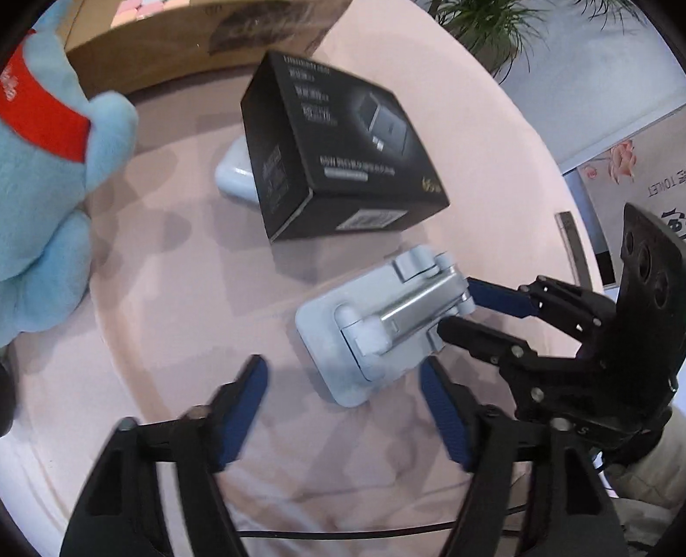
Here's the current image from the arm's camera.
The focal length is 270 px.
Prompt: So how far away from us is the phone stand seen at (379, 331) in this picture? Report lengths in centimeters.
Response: Depth: 14 centimeters.

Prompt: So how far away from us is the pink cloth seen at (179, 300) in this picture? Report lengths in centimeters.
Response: Depth: 13 centimeters.

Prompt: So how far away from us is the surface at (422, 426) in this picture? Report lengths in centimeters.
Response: Depth: 16 centimeters.

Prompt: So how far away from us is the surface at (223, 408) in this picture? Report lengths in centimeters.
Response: Depth: 8 centimeters.

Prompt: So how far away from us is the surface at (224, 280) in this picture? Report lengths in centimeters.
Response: Depth: 14 centimeters.

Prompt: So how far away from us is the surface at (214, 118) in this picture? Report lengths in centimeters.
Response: Depth: 15 centimeters.

